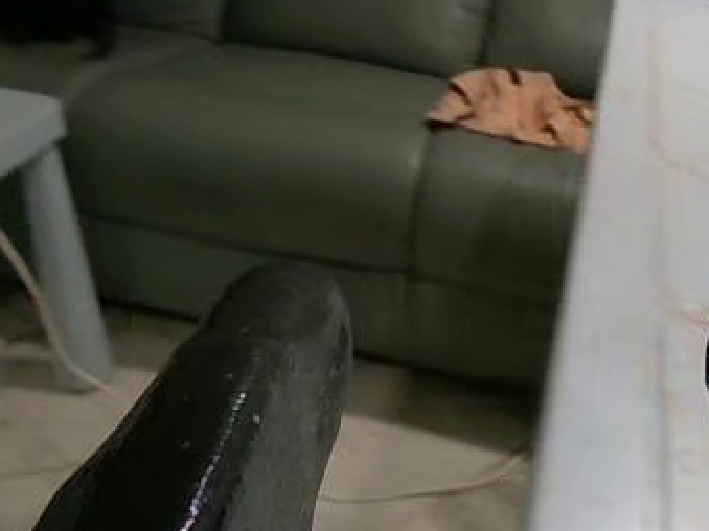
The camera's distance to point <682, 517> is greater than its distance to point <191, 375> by 141 mm.
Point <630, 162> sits 424 mm from the camera.
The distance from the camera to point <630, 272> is 325 mm.
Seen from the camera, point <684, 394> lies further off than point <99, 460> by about 191 mm.
